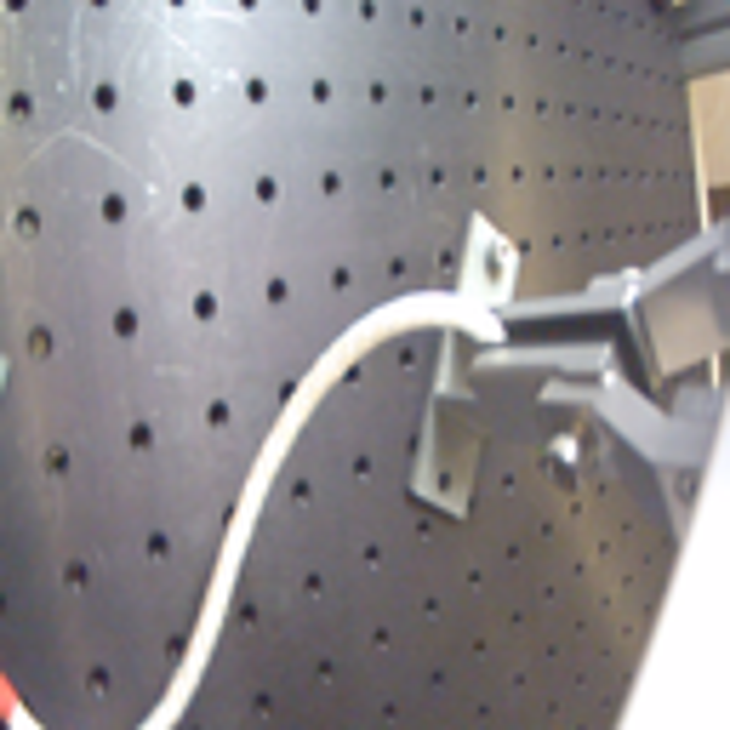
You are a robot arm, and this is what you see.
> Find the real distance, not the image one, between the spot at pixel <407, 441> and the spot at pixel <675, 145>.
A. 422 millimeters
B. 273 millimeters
B
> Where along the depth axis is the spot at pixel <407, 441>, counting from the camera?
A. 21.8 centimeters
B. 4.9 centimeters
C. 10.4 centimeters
A
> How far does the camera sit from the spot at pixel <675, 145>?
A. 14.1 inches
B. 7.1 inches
A
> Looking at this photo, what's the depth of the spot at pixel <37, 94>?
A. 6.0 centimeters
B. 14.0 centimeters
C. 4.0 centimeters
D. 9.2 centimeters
B
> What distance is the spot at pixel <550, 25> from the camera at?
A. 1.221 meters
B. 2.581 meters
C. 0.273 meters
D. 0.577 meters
C
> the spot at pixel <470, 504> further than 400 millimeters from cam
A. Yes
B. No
B
